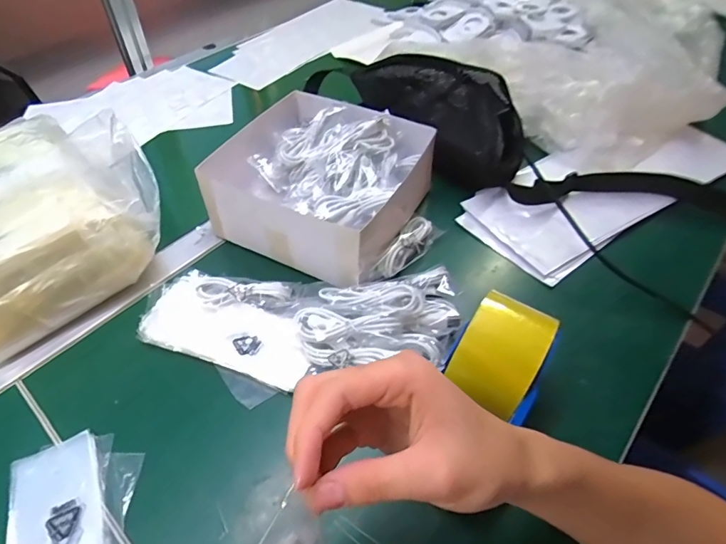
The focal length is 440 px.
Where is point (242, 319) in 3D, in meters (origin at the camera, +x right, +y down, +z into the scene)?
(-0.120, 0.047, 0.431)

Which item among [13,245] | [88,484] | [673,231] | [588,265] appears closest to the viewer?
[88,484]

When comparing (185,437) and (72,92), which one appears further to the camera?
(72,92)

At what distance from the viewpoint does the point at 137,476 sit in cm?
34.4

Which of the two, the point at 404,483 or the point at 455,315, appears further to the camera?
the point at 455,315

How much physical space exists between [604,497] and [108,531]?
0.345 metres

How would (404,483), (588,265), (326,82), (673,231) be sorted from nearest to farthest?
(404,483) → (588,265) → (673,231) → (326,82)

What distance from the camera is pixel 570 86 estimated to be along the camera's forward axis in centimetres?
62.5

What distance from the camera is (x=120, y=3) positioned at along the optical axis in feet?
2.375

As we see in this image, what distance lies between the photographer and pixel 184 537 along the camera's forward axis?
0.322 meters

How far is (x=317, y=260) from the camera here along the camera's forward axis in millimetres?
460

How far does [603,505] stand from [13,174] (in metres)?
0.544

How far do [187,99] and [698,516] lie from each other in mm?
805

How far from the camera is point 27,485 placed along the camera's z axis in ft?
1.099

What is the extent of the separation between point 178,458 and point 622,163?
67.0 centimetres

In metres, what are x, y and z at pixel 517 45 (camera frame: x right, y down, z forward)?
(0.226, -0.333, 0.664)

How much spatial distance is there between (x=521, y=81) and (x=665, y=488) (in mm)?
556

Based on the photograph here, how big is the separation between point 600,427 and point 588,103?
0.439 metres

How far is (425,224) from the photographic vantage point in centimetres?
51.9

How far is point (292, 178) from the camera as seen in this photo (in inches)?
20.98

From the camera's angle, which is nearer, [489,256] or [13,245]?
[13,245]

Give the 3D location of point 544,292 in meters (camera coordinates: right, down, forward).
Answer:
(0.195, 0.022, 0.488)

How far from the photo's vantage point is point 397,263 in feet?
1.581
